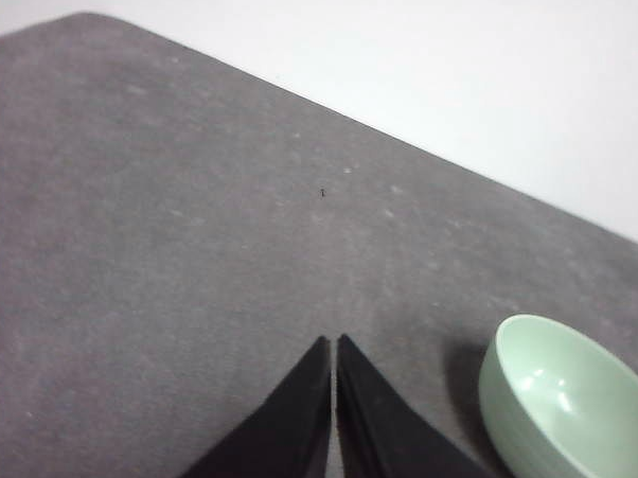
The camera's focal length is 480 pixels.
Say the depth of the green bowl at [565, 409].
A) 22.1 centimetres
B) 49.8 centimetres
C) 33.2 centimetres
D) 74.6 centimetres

C

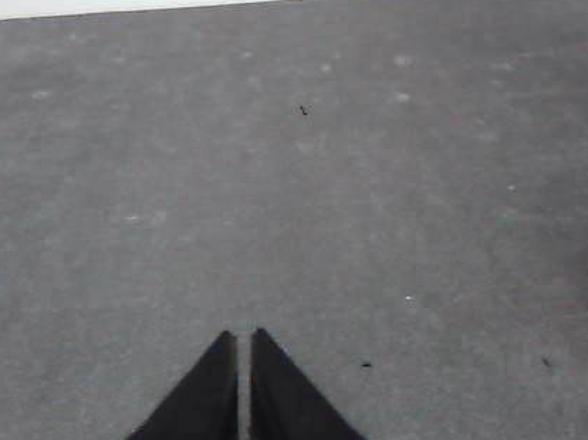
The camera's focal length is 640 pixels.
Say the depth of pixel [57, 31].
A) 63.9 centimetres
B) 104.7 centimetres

A

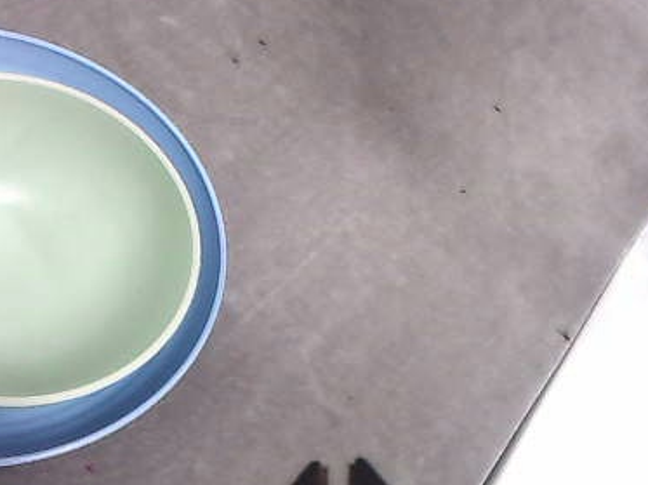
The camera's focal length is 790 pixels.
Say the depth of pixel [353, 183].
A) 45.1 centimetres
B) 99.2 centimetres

A

